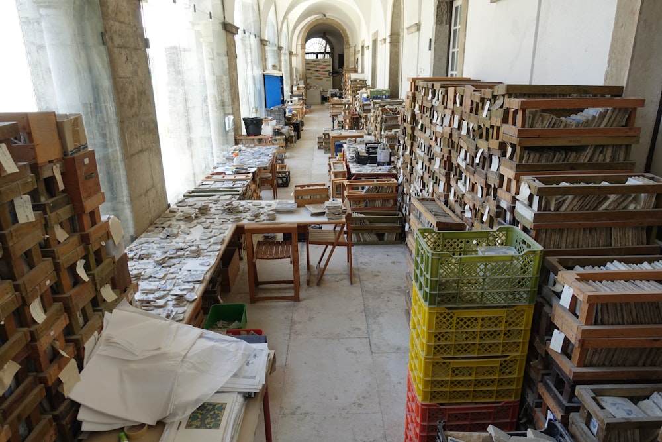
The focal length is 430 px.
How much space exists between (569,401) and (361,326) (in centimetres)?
306

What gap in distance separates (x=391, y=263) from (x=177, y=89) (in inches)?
209

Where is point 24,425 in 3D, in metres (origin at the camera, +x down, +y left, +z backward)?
(1.03, 1.55, -2.16)

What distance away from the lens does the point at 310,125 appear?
23609mm

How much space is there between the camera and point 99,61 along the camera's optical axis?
4.80m

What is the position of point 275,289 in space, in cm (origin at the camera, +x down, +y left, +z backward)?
(102, 82, -630)

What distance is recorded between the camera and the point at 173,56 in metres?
8.09

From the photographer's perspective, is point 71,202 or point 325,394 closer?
point 71,202

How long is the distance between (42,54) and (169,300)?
112 inches

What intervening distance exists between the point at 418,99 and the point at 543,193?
403 cm

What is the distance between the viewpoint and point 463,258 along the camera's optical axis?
271 cm

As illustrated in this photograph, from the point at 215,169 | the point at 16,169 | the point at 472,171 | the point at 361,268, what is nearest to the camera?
the point at 16,169

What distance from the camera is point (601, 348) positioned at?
236 cm

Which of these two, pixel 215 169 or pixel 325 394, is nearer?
pixel 325 394

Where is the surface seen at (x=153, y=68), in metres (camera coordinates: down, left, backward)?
(-2.49, 2.91, -6.99)

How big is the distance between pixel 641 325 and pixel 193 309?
3330mm

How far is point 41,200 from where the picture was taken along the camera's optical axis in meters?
2.36

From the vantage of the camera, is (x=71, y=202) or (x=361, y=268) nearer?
(x=71, y=202)

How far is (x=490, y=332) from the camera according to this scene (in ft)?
9.39

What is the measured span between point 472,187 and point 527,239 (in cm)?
138

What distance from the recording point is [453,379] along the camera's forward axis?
2.94 metres

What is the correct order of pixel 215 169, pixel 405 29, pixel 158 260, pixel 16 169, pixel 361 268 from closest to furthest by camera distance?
pixel 16 169 → pixel 158 260 → pixel 361 268 → pixel 215 169 → pixel 405 29

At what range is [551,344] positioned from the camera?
2572mm
